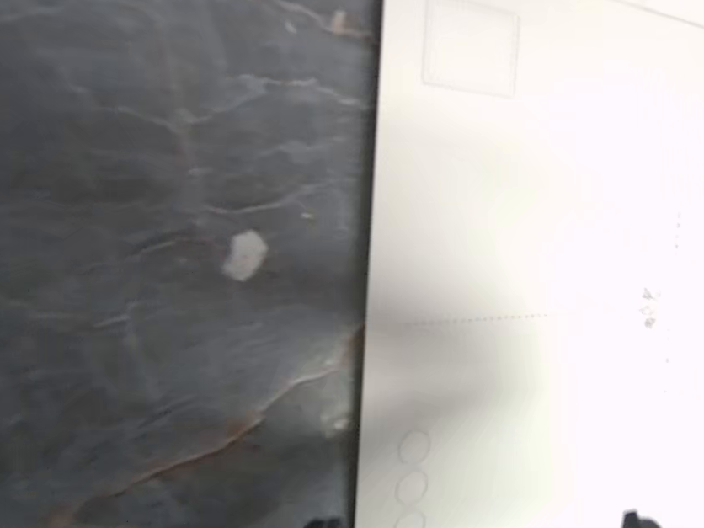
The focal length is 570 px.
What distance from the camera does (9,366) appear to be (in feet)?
0.309

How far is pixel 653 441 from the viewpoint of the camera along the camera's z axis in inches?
5.56

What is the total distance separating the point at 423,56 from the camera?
10.6cm

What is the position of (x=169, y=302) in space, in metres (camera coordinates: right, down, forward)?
(-0.027, 0.005, 0.099)

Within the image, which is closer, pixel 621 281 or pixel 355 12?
pixel 355 12

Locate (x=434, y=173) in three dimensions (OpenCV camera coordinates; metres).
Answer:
(0.017, -0.017, 0.110)

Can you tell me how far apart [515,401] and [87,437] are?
8.1 centimetres

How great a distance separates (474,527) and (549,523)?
2.2 centimetres

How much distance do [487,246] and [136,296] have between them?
0.064 metres

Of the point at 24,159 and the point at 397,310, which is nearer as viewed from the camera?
the point at 24,159

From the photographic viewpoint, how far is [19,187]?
0.298ft

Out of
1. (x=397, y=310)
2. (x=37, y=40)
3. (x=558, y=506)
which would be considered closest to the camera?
(x=37, y=40)

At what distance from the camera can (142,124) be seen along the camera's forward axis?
0.309 ft

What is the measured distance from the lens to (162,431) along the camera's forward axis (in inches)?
4.02

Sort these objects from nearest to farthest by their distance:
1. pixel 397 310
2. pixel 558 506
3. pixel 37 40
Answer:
pixel 37 40 → pixel 397 310 → pixel 558 506

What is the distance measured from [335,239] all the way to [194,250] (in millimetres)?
23

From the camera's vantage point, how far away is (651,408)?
0.457 ft

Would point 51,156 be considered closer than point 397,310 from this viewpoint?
Yes

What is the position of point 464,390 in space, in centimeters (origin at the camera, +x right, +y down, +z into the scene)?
(2.5, 2.5, 12.0)

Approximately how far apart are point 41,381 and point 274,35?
61mm

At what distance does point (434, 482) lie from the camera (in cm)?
12.0

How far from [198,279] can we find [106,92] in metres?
0.029

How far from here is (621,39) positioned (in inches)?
4.71
